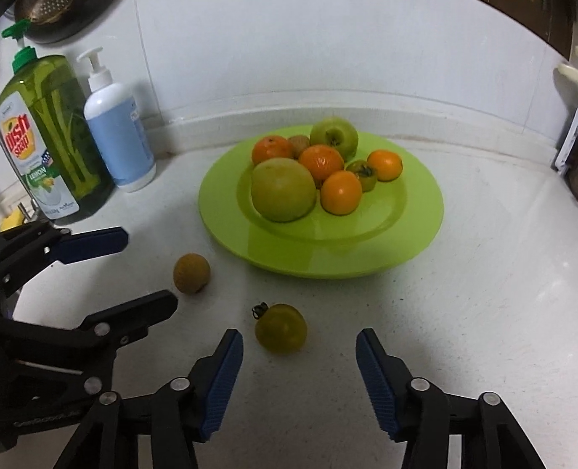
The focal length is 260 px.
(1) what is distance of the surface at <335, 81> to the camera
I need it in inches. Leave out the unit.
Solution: 11.4
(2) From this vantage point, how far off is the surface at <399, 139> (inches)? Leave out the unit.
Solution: 13.0
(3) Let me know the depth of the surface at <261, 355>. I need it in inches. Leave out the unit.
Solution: 5.7
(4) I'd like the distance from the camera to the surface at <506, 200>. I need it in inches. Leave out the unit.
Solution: 9.4
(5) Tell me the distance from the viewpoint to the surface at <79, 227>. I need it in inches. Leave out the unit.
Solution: 9.8
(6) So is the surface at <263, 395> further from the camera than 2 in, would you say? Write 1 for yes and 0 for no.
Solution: 1
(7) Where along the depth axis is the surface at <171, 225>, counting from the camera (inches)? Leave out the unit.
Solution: 9.1
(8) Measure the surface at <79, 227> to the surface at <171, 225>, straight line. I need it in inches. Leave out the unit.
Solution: 6.1
